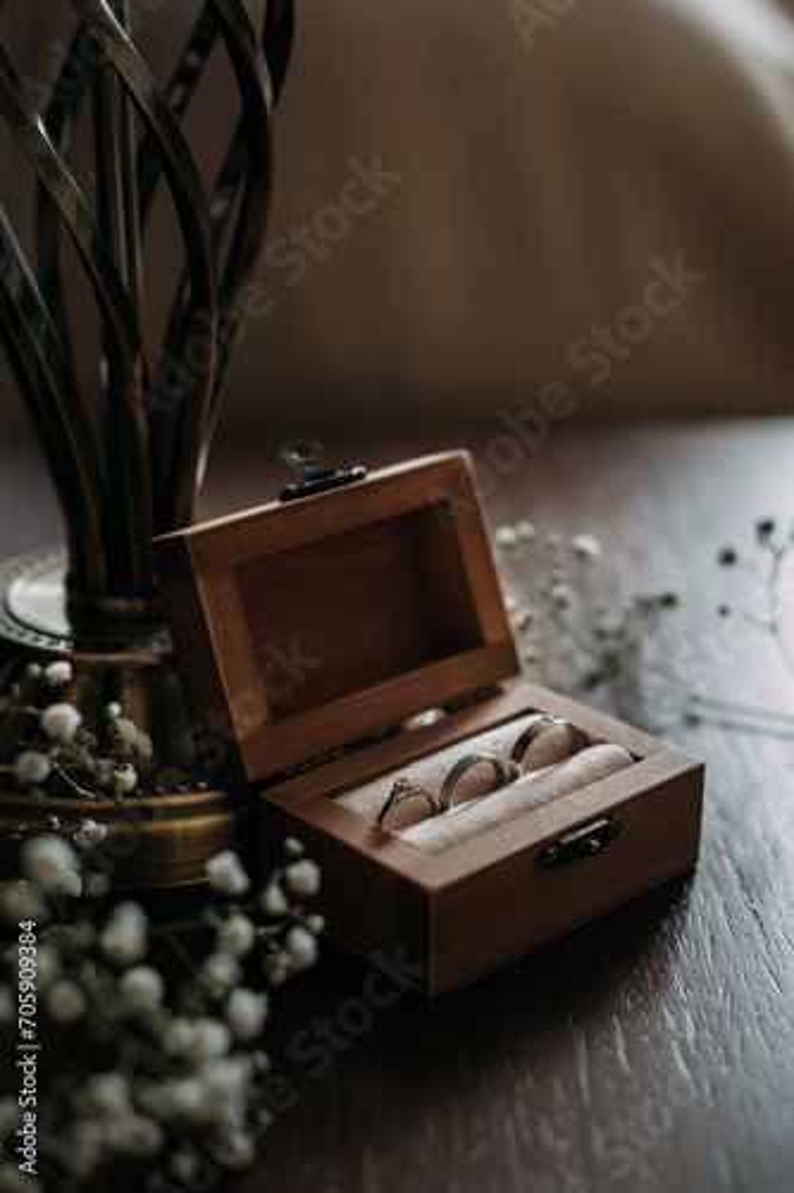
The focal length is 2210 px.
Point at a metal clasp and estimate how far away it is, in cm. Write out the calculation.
Pixel: (313, 471)
Opposite edges: (282, 459), (363, 478)
Size in pixels = √((363 - 282)² + (478 - 459)²) = 83 px
Real size ≈ 2.3 cm
Distance = focal length × real size / size in pixels = 2210 × 2.3 / 83 = 61.2 cm
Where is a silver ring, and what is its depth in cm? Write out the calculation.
Pixel: (466, 764)
Opposite edges: (442, 788), (513, 762)
Size in pixels = √((513 - 442)² + (788 - 762)²) = 76 px
Real size ≈ 2.1 cm
Distance = focal length × real size / size in pixels = 2210 × 2.1 / 76 = 61.1 cm
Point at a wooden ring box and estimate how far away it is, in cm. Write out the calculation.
Pixel: (368, 671)
Opposite edges: (234, 518), (578, 924)
Size in pixels = √((578 - 234)² + (924 - 518)²) = 532 px
Real size ≈ 14.2 cm
Distance = focal length × real size / size in pixels = 2210 × 14.2 / 532 = 59.0 cm
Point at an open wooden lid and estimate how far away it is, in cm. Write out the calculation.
Pixel: (335, 614)
Opposite edges: (187, 676), (487, 552)
Size in pixels = √((487 - 187)² + (676 - 552)²) = 325 px
Real size ≈ 9.0 cm
Distance = focal length × real size / size in pixels = 2210 × 9.0 / 325 = 61.2 cm
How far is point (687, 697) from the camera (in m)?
0.69
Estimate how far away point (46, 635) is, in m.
0.61
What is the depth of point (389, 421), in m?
0.92
